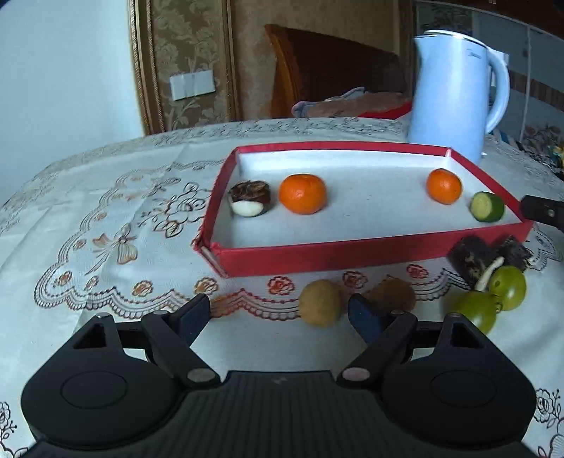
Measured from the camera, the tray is 0.24 m away.
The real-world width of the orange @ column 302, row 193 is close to 0.04 m.
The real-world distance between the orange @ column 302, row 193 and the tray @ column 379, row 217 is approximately 0.08 m.
